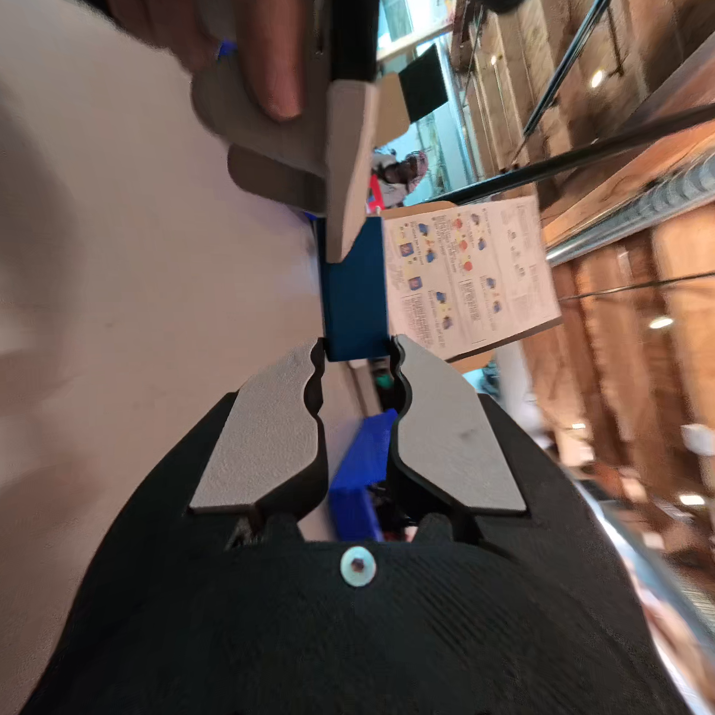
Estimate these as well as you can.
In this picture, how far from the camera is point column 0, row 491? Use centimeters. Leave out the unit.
10.8
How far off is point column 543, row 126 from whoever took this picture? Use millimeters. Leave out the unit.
4685
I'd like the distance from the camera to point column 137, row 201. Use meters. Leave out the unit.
0.199
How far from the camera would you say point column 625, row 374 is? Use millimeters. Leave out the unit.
3939
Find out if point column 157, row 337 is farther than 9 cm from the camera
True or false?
True.
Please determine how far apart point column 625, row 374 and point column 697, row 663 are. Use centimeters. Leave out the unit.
393.2
